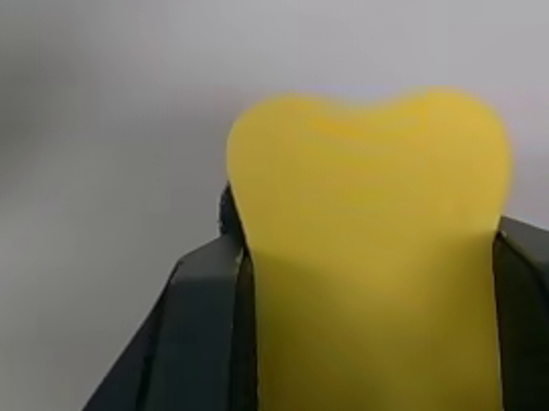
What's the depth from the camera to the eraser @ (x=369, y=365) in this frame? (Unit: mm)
About 86 mm from the camera.

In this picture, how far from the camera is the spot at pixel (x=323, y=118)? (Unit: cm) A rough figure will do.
10 cm, roughly.

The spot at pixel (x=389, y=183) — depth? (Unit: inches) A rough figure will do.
Looks like 4 in.

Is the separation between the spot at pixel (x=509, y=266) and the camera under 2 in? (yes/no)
no

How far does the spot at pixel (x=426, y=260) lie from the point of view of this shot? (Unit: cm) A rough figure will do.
Roughly 9 cm from the viewpoint.

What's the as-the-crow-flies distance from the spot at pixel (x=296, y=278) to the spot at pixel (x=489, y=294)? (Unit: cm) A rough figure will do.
Around 2 cm, point to point.

